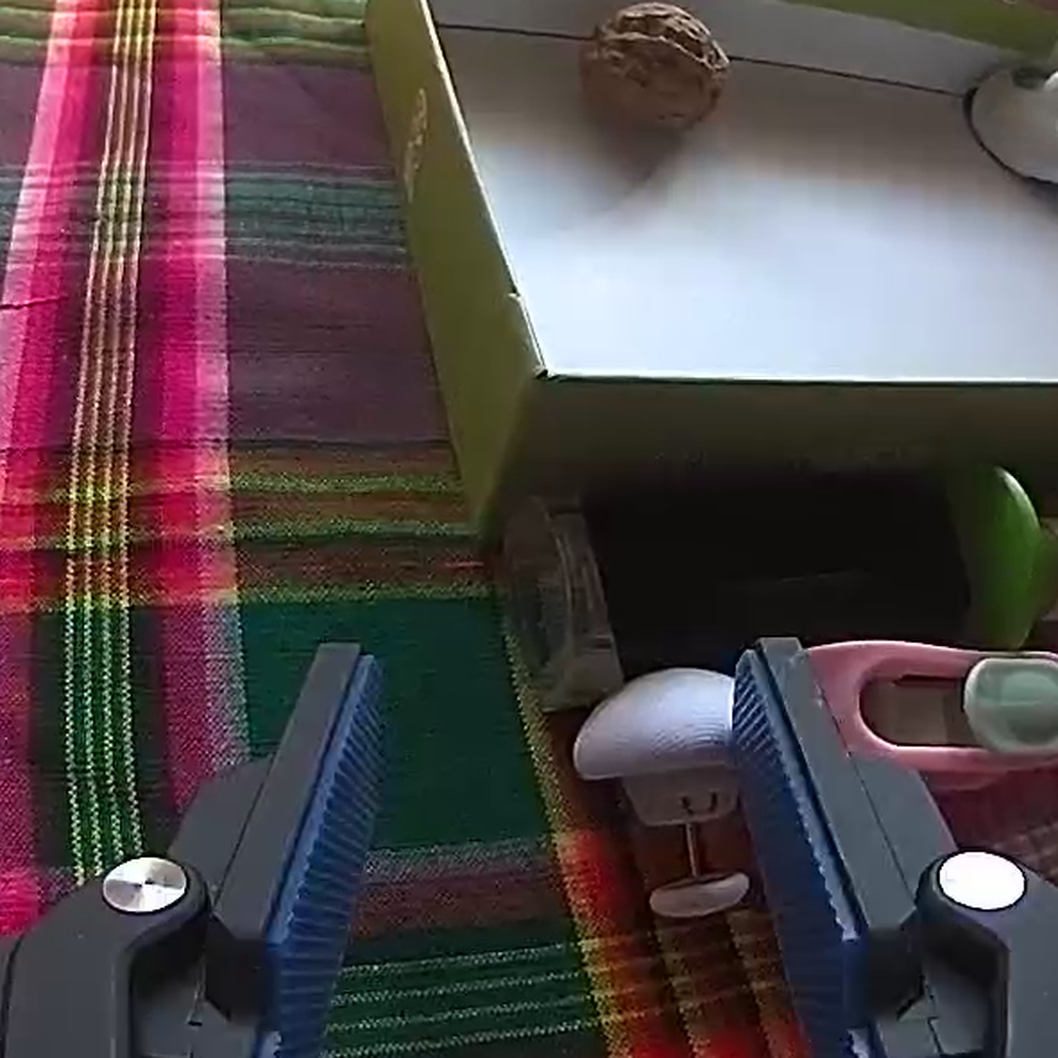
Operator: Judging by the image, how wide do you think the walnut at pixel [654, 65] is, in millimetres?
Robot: 30 millimetres
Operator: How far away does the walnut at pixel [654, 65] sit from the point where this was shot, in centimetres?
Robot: 22.4 centimetres
